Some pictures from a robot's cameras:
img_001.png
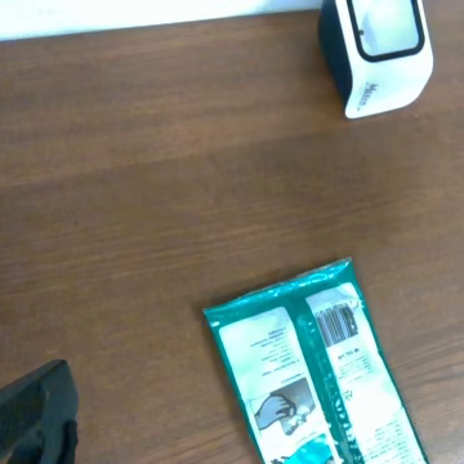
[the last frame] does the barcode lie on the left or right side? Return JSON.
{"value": "right"}

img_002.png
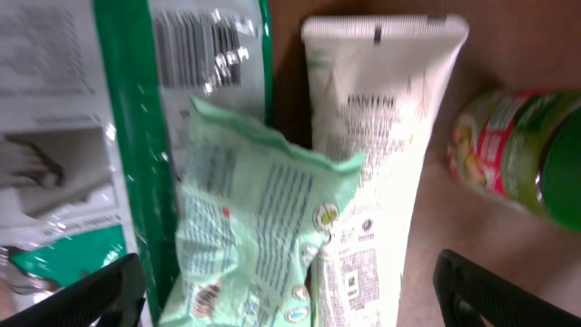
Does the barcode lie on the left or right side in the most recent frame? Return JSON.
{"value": "left"}

